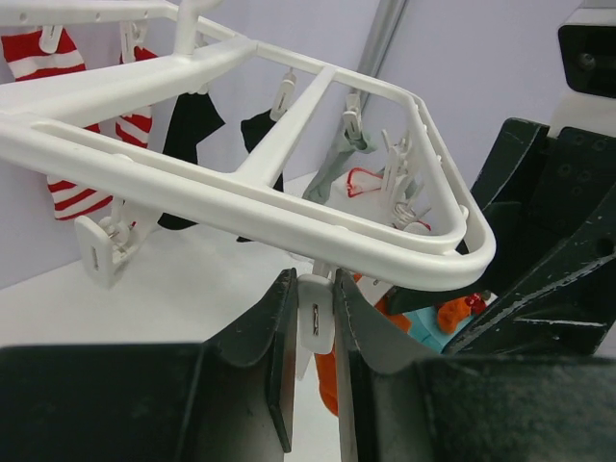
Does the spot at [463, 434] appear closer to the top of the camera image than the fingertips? no
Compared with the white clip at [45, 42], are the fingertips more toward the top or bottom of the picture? bottom
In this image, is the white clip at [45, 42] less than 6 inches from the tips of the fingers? no
